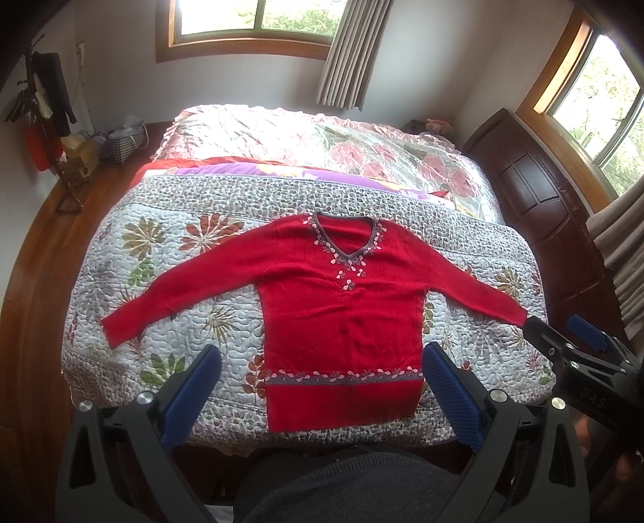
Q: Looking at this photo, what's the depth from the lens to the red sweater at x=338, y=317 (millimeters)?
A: About 572 millimeters
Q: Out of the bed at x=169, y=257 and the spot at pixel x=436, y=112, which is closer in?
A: The bed at x=169, y=257
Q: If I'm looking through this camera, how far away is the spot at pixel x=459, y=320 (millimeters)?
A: About 657 millimeters
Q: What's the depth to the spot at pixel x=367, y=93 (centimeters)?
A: About 157.3 centimeters
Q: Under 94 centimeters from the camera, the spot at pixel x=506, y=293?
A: Yep
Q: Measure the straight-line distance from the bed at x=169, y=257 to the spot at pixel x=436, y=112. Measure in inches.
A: About 89.4 inches
